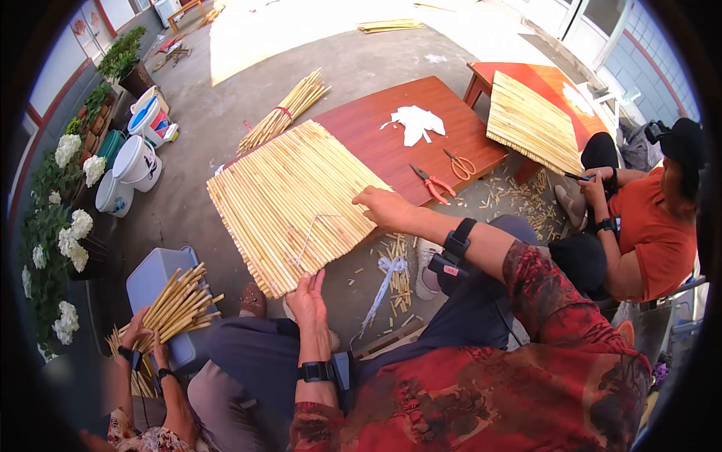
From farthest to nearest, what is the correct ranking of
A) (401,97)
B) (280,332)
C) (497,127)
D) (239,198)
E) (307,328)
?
(401,97) > (497,127) > (239,198) > (280,332) > (307,328)

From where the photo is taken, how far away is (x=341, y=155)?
2.121 ft

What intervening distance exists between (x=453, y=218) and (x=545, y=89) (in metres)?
1.071

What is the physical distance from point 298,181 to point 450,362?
52.8 centimetres

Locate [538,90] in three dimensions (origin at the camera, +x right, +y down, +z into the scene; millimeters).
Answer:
(821, -619, 701)

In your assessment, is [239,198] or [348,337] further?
[348,337]

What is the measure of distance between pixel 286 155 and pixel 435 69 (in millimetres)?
1043

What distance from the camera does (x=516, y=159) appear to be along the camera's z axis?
87.1 cm

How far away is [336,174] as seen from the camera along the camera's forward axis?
612 mm

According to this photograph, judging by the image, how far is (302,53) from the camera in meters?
1.114

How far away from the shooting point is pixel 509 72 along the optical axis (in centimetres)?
72.4

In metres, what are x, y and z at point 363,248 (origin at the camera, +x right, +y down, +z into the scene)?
(0.007, 0.083, 0.778)

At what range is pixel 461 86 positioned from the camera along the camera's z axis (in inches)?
41.26

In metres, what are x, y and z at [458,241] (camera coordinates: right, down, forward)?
(0.144, 0.026, 0.321)

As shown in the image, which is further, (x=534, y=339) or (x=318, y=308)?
(x=318, y=308)

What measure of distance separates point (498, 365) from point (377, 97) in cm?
83.9

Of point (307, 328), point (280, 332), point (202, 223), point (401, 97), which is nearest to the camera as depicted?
point (307, 328)

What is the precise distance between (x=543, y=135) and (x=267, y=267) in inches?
38.11

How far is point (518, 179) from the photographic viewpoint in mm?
850

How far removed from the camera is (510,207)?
0.815 meters

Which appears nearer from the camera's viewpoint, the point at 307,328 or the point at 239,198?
the point at 307,328

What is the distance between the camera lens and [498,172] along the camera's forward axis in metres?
0.862

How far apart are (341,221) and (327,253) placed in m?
0.089
